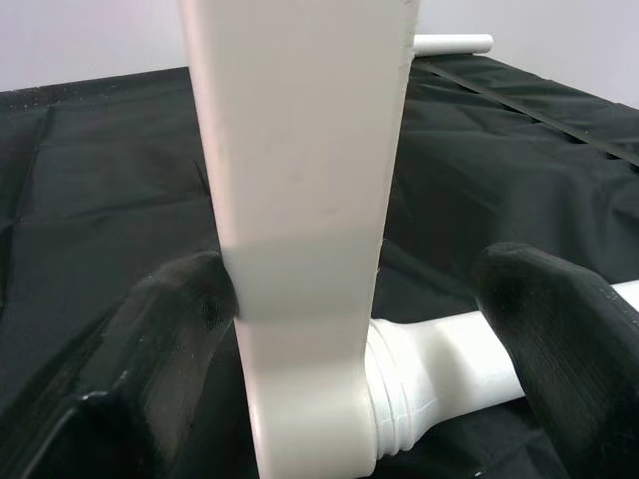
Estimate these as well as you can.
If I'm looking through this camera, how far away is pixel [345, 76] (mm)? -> 70 millimetres.
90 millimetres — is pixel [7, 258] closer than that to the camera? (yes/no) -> No.
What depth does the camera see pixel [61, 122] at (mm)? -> Roughly 374 millimetres from the viewpoint.
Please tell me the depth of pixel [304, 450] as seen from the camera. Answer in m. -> Approximately 0.106 metres.
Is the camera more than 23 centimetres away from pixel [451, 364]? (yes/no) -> No.
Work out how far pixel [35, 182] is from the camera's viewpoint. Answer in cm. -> Looks like 28.0 centimetres.
